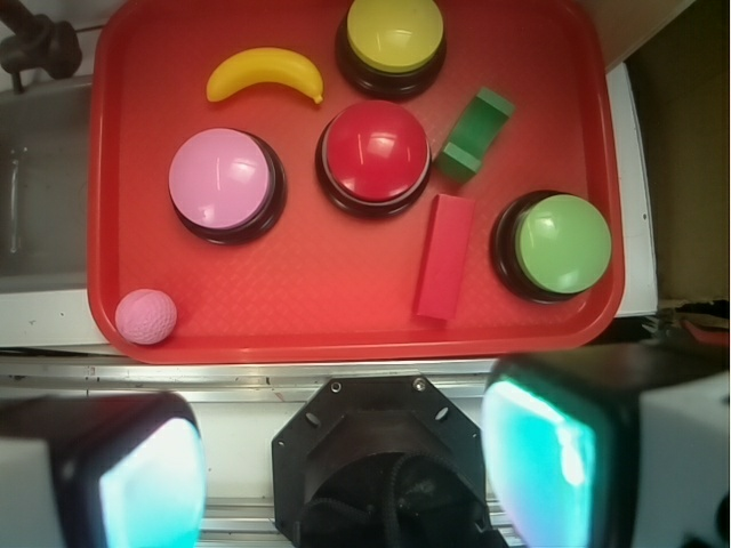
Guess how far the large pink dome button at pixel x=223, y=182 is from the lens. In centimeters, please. Roughly 26.4 cm from the viewpoint.
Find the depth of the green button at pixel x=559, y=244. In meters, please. The green button at pixel x=559, y=244 sits about 0.272 m away.
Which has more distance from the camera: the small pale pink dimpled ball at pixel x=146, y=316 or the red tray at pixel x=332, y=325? That would be the red tray.
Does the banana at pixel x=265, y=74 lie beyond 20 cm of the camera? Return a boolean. True
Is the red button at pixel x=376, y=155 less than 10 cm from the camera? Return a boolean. False
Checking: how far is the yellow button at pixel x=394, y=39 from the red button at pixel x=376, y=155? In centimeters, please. The distance is about 9.7 cm.
